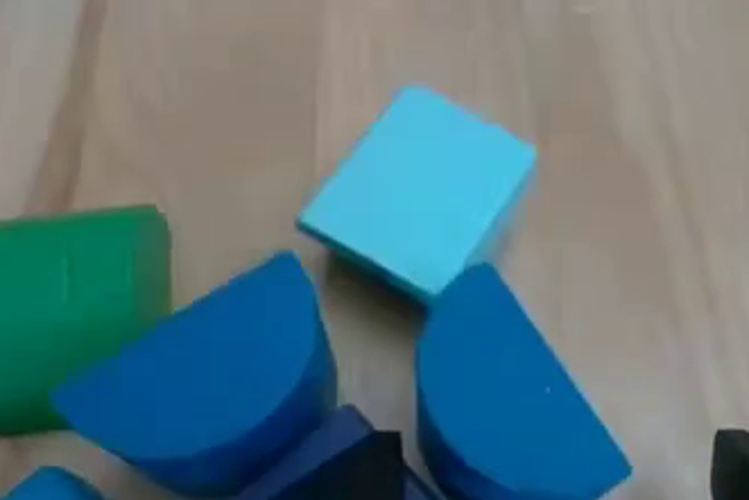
Prompt: You're trying to reach the green cylinder at column 46, row 311. Move left or right?
[A] left
[B] right
Response: A

Prompt: Distance the end effector must still advance to come level with the green cylinder at column 46, row 311?
[A] 0.061 m
[B] 0.014 m
[C] 0.030 m
[D] 0.126 m
Response: B

Prompt: How far do the arm's fingertips sit from the light blue tile at column 422, row 182?
[A] 0.055 m
[B] 0.016 m
[C] 0.024 m
[D] 0.036 m
Response: A

